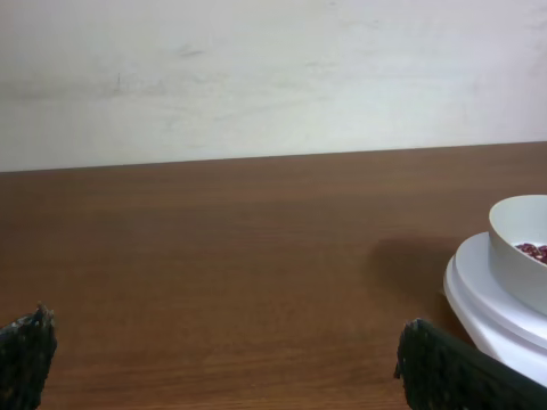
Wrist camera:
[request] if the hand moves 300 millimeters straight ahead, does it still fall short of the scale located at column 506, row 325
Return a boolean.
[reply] False
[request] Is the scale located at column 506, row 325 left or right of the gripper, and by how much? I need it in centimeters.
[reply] 19.8 centimeters right
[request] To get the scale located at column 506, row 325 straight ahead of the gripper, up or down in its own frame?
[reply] Down
